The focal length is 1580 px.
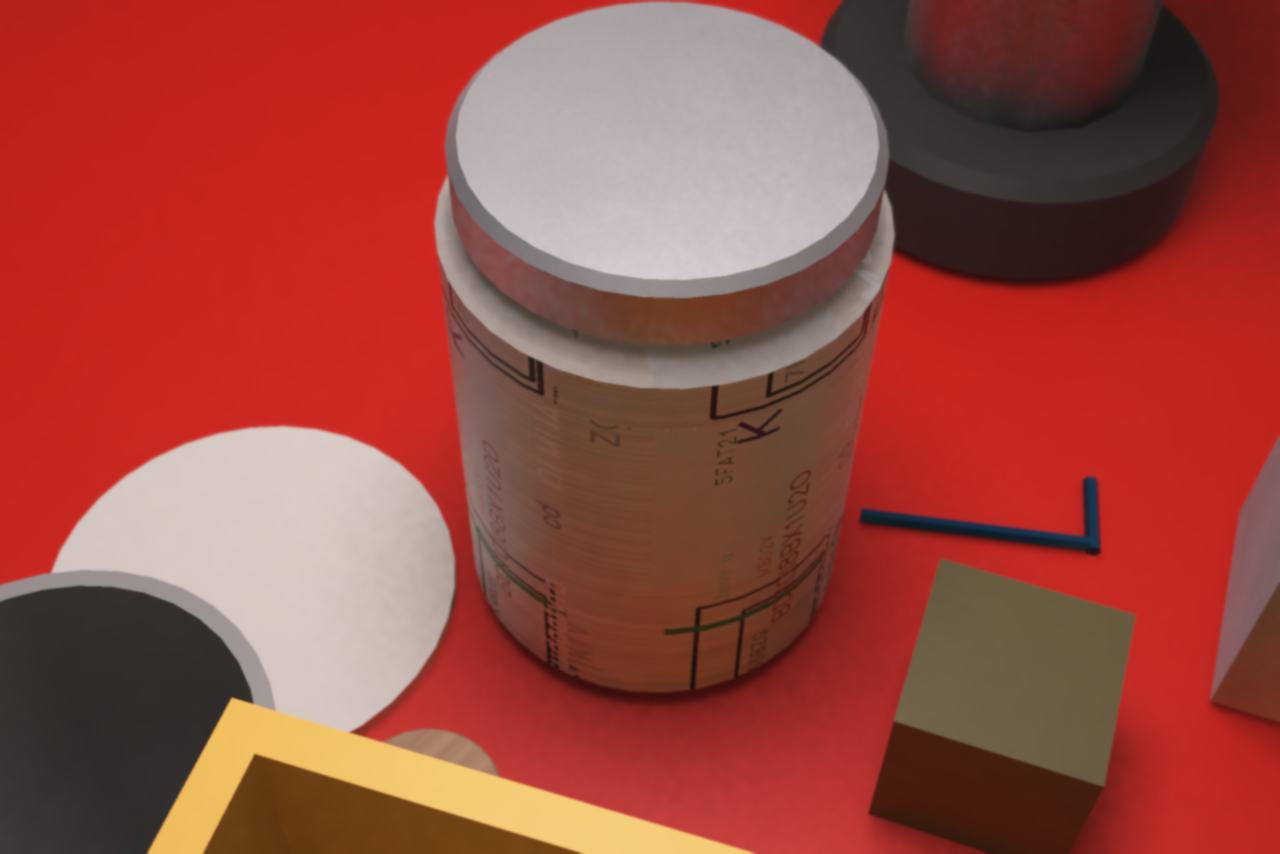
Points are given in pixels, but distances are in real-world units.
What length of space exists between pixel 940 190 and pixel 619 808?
179 millimetres

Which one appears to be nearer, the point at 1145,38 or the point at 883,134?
the point at 883,134

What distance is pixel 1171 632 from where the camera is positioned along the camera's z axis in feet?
1.165

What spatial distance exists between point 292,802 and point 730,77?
0.146 meters

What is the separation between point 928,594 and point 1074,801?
0.074 m

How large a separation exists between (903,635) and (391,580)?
115mm

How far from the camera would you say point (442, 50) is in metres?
0.484

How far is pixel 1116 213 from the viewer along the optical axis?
0.406m

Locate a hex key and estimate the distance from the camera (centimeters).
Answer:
(1004, 532), 36.8 centimeters

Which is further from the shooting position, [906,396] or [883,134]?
[906,396]

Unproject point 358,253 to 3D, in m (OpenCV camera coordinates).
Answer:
(-0.076, -0.047, 0.428)

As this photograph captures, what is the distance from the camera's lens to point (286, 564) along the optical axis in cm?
35.9

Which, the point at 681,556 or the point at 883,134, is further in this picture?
the point at 681,556

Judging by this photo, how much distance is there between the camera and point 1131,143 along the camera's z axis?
40.7 cm

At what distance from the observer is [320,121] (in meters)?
0.462

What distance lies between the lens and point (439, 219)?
28.4 centimetres

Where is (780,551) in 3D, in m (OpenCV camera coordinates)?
(0.027, 0.024, 0.309)

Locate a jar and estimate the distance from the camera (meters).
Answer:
[661, 333], 0.255 meters

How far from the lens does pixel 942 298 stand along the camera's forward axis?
0.420 m
